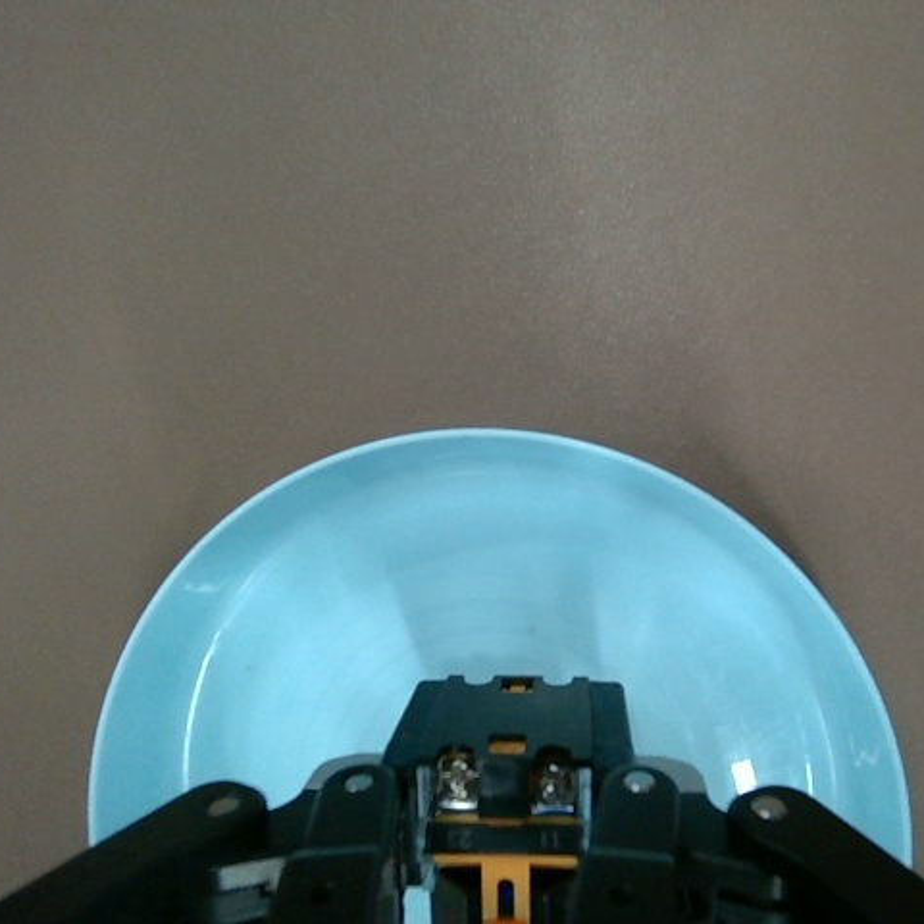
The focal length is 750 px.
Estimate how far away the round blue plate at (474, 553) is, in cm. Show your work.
Actual span ≈ 16.1 cm
Edge pixels: (136, 631), (855, 649)
Span in pixels = √((855 - 136)² + (649 - 631)²) = 719 px
Depth = focal length · actual span / span in pixels = 750 · 16.1 / 719 = 16.8 cm
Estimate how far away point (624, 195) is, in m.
0.177
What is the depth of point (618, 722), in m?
0.141
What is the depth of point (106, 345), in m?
0.186
